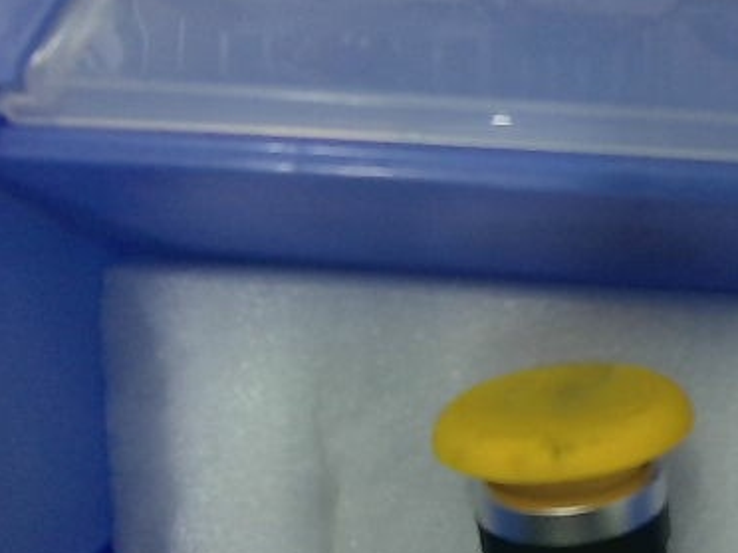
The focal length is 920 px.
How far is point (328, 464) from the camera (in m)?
0.171
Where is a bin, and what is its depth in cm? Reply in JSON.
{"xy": [100, 96], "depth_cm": 11.9}
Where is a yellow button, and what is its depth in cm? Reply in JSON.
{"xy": [586, 419], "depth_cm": 14.5}
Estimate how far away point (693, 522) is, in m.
0.171
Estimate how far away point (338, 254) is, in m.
0.156
